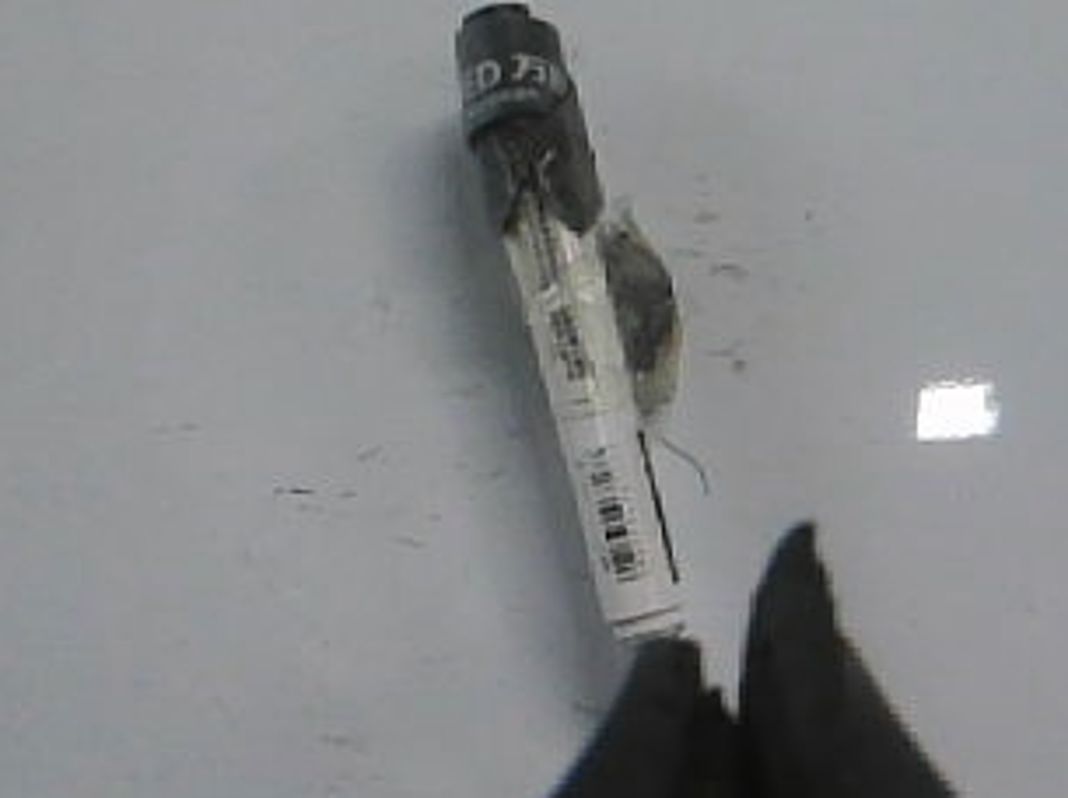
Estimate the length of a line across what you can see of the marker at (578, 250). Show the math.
Physical size ≈ 11.1 cm
Edges: (508, 4), (681, 610)
Size in pixels = √((681 − 508)² + (610 − 4)²) = 630 px
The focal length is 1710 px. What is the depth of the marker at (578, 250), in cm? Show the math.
Depth = focal length × physical size / size in pixels = 1710 × 11.1 / 630 = 30.1 cm
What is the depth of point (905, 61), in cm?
33.1
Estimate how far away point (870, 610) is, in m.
0.319
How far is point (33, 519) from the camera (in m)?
0.324
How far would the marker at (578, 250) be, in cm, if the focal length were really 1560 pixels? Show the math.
Depth = focal length × physical size / size in pixels = 1560 × 11.1 / 630 = 27.5 cm
